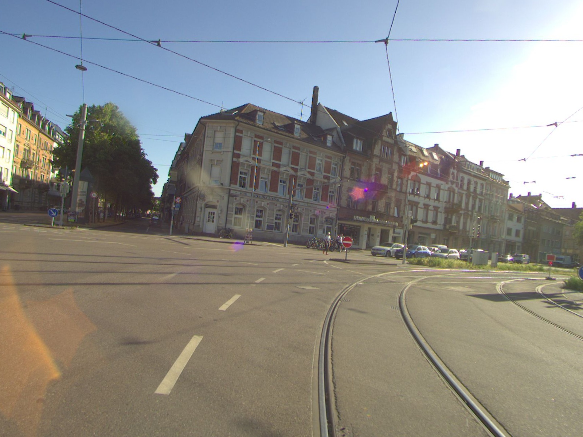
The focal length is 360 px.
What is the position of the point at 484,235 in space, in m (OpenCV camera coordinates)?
(36.68, 3.17, 69.12)

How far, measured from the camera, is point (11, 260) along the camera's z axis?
27.5 ft

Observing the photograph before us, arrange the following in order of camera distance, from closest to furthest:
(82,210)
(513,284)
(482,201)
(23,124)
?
1. (513,284)
2. (82,210)
3. (23,124)
4. (482,201)

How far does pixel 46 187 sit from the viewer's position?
235 ft

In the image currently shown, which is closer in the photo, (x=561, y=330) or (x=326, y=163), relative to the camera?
(x=561, y=330)

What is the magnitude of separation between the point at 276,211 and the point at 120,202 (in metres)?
35.1

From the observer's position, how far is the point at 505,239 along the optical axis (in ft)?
244

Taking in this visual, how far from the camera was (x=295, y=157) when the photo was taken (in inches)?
1592

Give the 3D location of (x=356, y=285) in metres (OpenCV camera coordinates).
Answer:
(1.98, 1.97, 10.97)

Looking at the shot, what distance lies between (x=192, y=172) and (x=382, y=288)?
3967 cm

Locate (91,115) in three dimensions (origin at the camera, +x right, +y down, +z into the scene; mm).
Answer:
(-21509, -10646, 38428)

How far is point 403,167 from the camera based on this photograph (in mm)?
52058

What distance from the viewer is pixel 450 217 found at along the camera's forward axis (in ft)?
201

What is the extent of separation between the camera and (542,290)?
16331 millimetres

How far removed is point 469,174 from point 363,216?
93.8ft

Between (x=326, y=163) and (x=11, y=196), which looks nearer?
(x=326, y=163)

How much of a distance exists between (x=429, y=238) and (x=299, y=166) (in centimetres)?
2839

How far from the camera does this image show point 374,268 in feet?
58.5

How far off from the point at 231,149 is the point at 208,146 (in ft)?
8.12

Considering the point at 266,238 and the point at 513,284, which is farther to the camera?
the point at 266,238

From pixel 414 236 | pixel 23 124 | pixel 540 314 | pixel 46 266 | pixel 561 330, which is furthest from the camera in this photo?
pixel 23 124

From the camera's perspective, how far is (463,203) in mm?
63638

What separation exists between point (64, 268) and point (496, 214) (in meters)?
78.2
